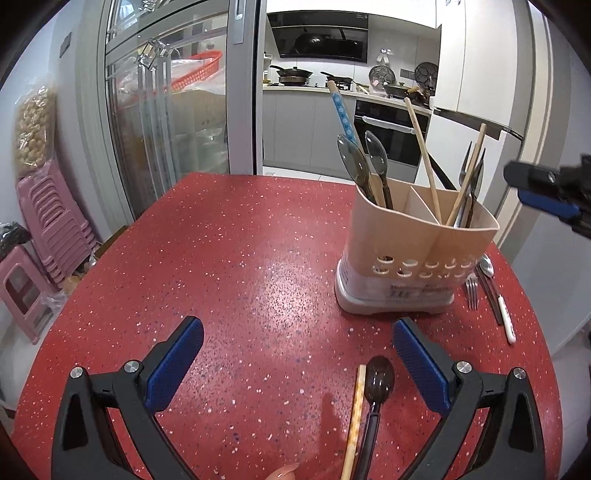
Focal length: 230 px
- What depth would a depth sensor at the camera report for point <285, 127>? (in m) Digits only.
= 1.78
- What depth would a depth sensor at the camera report for point <296, 93>? (in m) Digits only.
= 1.56
- What depth would a depth sensor at the camera report for point <436, 261>? (in m) Digits only.
= 0.18
- What depth would a depth sensor at the camera report for point <399, 101>? (in m) Digits only.
= 1.35
- What depth would a depth sensor at the camera report for point <303, 338>? (in m) Digits only.
= 0.22
- What depth would a depth sensor at the camera report for point <177, 159>? (in m) Digits only.
= 0.63
- depth of point <364, 121>
(in m) Digits only.
= 1.52
